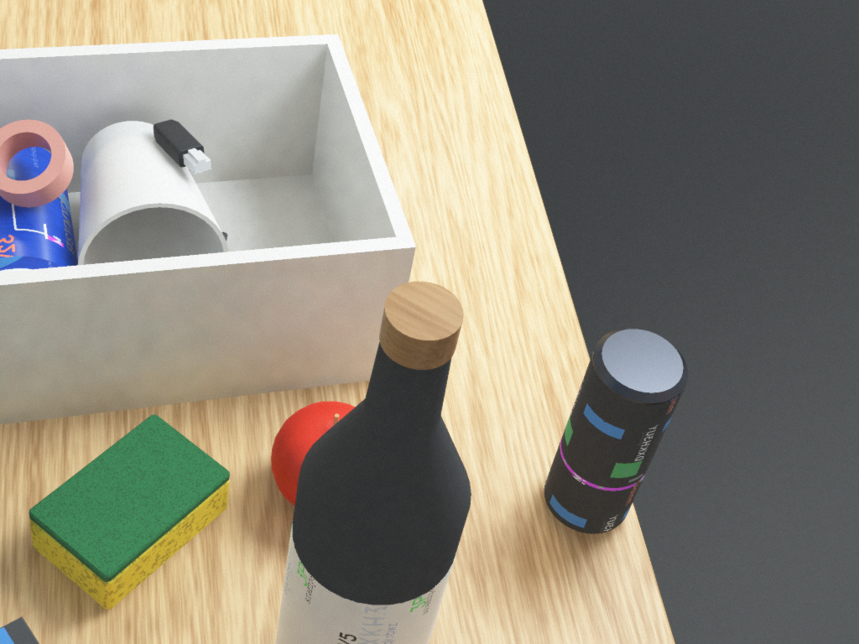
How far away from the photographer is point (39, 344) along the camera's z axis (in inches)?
30.52

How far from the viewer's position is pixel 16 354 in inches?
30.56

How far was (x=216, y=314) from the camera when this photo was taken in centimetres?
79.6

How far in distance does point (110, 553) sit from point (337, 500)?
211 millimetres

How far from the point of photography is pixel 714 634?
5.949ft

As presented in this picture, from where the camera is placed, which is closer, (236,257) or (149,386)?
(236,257)

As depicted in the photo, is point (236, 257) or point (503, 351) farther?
point (503, 351)

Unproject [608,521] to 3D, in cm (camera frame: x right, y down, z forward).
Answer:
(10.6, 11.8, 81.7)

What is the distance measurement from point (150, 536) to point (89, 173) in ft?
0.822

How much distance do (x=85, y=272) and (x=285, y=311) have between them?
0.121m

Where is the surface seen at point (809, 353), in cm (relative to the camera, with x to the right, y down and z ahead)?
(60.0, 5.0, 218.4)

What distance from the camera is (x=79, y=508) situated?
0.747 m

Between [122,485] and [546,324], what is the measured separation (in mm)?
319

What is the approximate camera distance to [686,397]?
2084 mm

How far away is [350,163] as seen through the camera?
88.8cm

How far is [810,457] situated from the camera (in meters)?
2.041

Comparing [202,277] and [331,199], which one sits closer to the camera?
[202,277]
